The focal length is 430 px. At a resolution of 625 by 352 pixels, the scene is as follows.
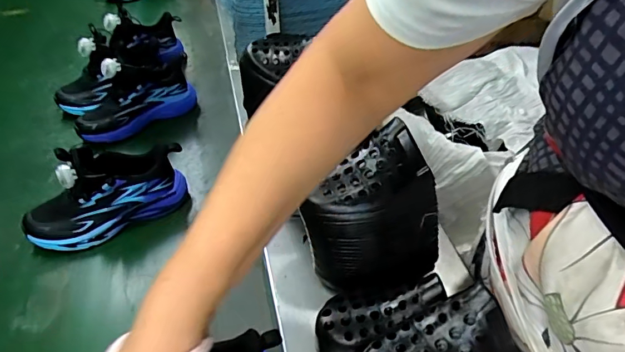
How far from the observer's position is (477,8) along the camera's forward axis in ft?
0.750

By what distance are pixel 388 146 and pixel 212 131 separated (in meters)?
0.455

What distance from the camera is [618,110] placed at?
0.180 metres

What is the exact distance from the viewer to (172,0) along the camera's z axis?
1.351 meters

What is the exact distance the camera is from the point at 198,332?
9.53 inches

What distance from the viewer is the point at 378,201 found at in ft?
1.436

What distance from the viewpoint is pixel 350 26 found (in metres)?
0.274

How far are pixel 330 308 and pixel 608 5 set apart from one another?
0.331 meters

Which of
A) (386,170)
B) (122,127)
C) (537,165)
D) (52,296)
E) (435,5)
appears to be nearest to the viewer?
(435,5)

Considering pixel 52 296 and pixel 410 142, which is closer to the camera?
pixel 410 142

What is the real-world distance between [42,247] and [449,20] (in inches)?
22.92

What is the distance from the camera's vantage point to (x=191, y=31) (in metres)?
1.135

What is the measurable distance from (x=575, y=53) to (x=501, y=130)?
2.698 feet

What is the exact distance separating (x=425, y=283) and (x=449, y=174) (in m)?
0.526

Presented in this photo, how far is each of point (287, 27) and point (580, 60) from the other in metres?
0.645

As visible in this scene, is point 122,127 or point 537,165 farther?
point 122,127

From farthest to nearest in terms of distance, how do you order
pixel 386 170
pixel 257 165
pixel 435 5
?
1. pixel 386 170
2. pixel 257 165
3. pixel 435 5

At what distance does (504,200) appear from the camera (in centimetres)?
36.0

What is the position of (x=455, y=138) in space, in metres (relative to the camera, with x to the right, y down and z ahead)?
(0.323, -0.085, 0.976)

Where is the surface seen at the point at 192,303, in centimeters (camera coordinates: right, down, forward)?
(-6.7, 7.1, 24.0)

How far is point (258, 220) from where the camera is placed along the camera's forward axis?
263mm

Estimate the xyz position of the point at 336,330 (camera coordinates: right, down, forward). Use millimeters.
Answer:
(23, 145, 405)

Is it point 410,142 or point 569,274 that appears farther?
point 410,142
